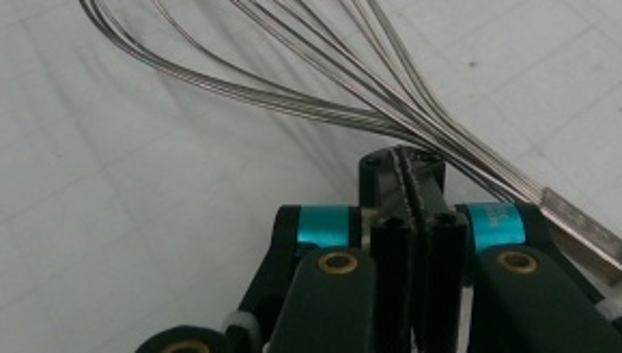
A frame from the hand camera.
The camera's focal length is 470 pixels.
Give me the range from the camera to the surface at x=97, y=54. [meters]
0.135 m.
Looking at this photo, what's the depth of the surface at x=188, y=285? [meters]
0.105 m.
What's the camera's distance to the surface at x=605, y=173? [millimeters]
114 mm.
